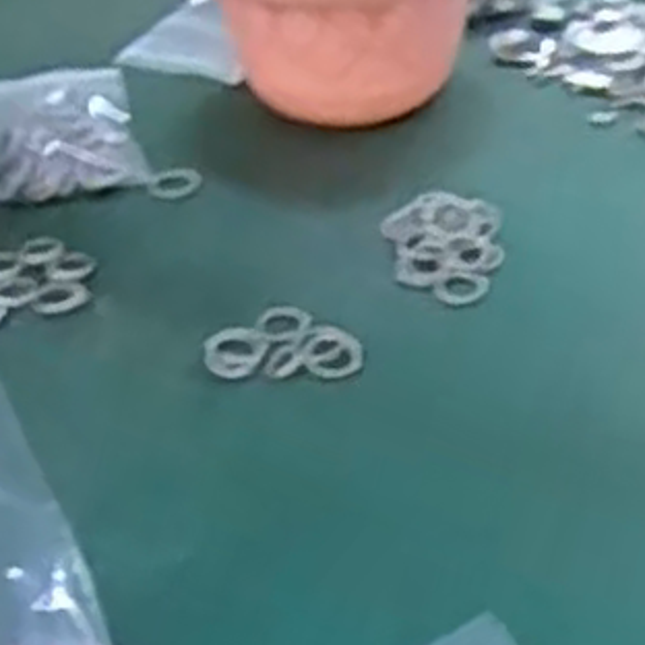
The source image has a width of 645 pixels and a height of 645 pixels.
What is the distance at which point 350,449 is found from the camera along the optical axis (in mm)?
581

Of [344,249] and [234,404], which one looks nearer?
[234,404]

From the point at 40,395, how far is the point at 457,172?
244 millimetres

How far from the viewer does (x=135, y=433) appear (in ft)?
1.91

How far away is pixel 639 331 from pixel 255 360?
16.2 cm

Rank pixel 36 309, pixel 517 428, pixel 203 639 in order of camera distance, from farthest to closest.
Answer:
pixel 36 309
pixel 517 428
pixel 203 639

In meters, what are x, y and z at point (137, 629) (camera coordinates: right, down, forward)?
(-0.062, 0.103, 0.496)

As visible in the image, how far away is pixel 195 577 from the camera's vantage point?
0.52 meters

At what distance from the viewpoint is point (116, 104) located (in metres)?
0.78

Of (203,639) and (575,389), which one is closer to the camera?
(203,639)

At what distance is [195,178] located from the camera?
73.6cm

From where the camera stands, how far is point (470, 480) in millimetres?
563

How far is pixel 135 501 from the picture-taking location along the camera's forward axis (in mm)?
551

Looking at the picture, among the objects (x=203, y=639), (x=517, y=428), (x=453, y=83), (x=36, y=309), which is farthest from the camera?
(x=453, y=83)

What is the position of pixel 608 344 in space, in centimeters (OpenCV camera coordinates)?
(11.9, 0.9, 62.3)

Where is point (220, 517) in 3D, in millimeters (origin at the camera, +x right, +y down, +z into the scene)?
(-38, 72, 549)

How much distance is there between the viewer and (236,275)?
2.180ft

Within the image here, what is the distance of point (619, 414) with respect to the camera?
0.59 m

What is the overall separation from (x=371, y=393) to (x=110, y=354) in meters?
0.11

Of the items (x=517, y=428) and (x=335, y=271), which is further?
(x=335, y=271)

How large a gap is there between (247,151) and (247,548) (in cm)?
27.8

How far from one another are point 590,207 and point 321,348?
0.529 ft

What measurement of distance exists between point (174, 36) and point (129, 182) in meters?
0.16
